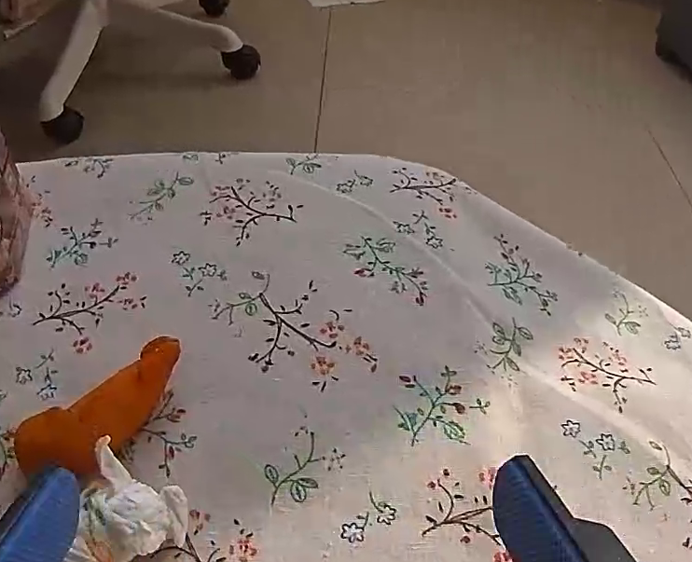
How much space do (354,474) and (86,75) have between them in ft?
3.340

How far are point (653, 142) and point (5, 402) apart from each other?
1029 mm

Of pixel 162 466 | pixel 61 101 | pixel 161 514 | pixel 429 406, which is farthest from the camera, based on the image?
pixel 61 101

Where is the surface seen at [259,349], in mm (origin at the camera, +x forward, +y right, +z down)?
(266, -40, 32)

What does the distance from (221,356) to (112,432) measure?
0.219 ft

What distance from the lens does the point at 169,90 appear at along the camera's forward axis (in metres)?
0.933

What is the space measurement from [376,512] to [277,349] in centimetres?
9.0

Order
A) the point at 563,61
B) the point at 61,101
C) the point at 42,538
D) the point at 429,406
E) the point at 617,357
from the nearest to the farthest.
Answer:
the point at 42,538 → the point at 429,406 → the point at 617,357 → the point at 61,101 → the point at 563,61

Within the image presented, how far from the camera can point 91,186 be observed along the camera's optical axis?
0.341m

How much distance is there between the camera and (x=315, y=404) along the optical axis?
247 mm

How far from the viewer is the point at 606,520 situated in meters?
0.214

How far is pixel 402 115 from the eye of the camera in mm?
897

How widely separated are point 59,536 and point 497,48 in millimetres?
1192

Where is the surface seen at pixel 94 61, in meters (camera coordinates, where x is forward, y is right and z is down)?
(1.014, -0.491, -0.450)

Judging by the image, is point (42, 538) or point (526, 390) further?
point (526, 390)

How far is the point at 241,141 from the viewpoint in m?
0.833

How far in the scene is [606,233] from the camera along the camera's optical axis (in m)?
0.736

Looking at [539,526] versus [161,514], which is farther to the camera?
[161,514]

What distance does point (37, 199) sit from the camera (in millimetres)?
338

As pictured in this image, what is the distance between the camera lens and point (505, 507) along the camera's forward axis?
10.3cm

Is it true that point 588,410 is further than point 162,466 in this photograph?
Yes

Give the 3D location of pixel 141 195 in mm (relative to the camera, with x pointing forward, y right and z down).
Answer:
(334, -124, -54)

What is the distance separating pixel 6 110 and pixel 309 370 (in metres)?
0.938
